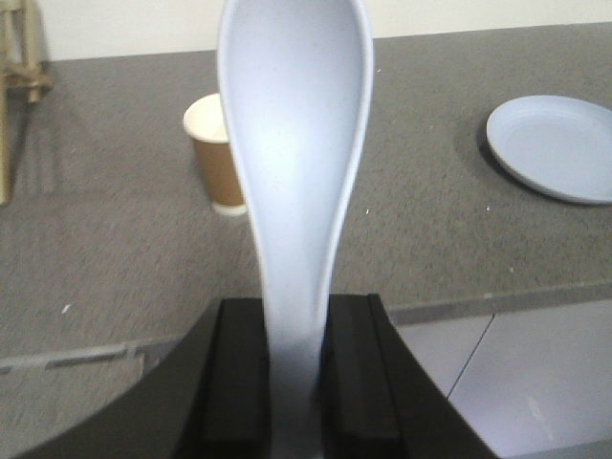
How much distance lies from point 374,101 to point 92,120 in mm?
448

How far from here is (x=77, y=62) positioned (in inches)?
34.19

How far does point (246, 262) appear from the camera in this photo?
544 millimetres

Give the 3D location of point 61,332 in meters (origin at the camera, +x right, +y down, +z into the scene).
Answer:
(-0.235, 0.124, 0.483)

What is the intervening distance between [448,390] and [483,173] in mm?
317

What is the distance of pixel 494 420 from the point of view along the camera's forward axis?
814 millimetres

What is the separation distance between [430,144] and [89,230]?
478 mm

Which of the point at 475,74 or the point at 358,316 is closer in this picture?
the point at 358,316

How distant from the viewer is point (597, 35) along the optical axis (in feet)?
3.046

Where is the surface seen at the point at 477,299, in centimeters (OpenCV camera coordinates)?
(19.8, 9.7, 51.2)

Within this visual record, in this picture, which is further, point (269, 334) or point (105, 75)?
point (105, 75)

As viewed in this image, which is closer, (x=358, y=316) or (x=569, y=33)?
(x=358, y=316)

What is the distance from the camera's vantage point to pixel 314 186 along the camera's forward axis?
11.0 cm

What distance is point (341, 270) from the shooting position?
535mm

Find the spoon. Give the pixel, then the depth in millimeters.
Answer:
(293, 143), 113 millimeters

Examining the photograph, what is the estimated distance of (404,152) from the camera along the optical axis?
0.681 metres

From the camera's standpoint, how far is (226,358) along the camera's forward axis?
92 millimetres

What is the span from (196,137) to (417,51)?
1.830 ft
